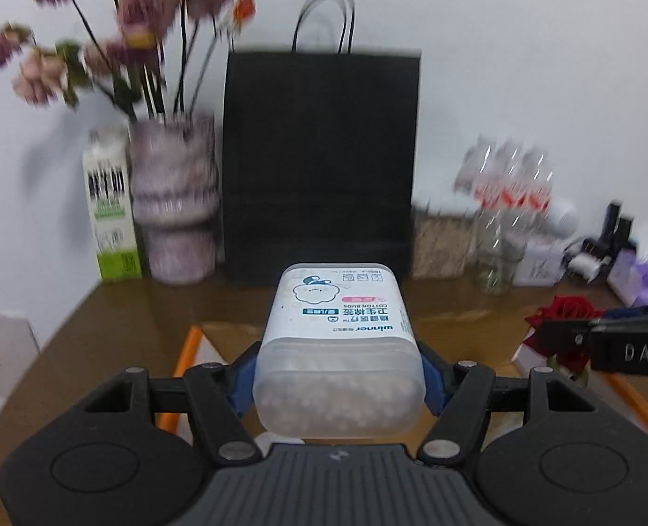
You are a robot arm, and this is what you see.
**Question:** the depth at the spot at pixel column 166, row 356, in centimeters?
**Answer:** 34.0

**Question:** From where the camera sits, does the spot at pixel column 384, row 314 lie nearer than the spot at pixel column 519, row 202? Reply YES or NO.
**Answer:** YES

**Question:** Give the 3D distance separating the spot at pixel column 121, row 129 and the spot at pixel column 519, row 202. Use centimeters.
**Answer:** 66.3

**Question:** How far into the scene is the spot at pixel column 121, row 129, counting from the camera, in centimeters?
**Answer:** 43.4

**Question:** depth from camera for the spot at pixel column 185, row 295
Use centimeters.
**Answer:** 46.0

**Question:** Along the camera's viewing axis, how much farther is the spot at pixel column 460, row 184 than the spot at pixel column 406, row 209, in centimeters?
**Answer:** 9.4

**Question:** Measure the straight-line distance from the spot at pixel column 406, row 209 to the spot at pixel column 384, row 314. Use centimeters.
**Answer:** 35.2

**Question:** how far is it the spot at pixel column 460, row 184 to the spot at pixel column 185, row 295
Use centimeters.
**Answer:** 47.3

